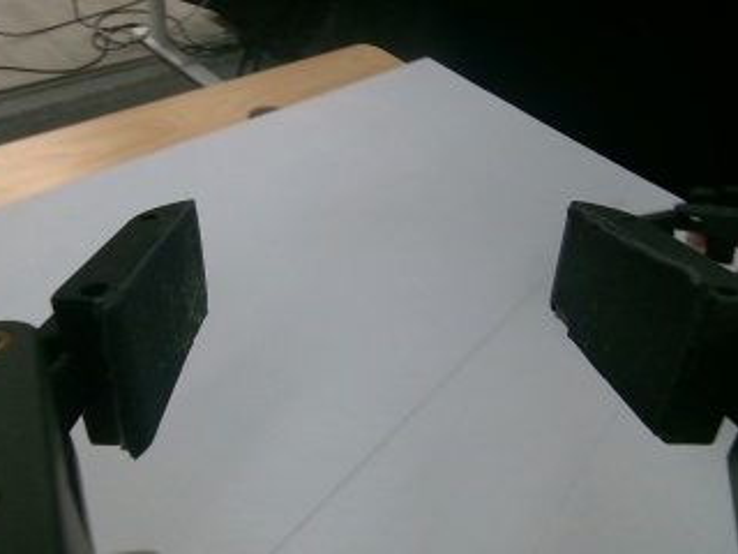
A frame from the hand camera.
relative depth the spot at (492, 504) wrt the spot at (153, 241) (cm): 18.6
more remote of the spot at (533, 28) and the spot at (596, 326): spot at (533, 28)
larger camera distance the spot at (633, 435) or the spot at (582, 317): spot at (633, 435)
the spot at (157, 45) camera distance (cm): 191.0
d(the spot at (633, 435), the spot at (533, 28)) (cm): 112.8
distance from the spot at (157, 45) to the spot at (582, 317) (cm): 220.2
